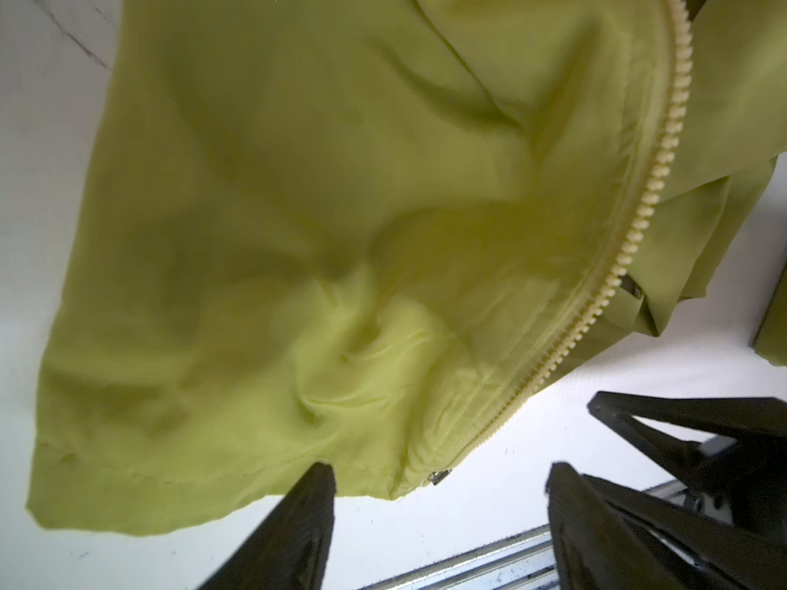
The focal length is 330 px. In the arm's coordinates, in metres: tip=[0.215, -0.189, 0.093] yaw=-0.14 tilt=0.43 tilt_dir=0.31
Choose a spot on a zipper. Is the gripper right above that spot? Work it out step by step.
Zipper: at (678, 89)
Going straight down, the gripper lands at: (384, 373)
Error right in the picture ≈ 0.076 m
Error up in the picture ≈ 0.103 m
Picture right, in the arm's axes = (cos(yaw), sin(yaw)) = (cos(-0.14), sin(-0.14)) = (0.990, -0.140)
Picture up, in the arm's axes = (-sin(yaw), cos(yaw)) = (0.140, 0.990)
Move = error right · picture right + error up · picture up = 0.076 · (0.990, -0.140) + 0.103 · (0.140, 0.990) = (0.090, 0.091) m
Target = tip + move = (0.215, -0.189) + (0.090, 0.091) = (0.305, -0.098) m
Distance to move = √(0.090² + 0.091²) = 0.128 m
Lined up (within 0.02 m)? 0.128 ≥ 0.02, so no
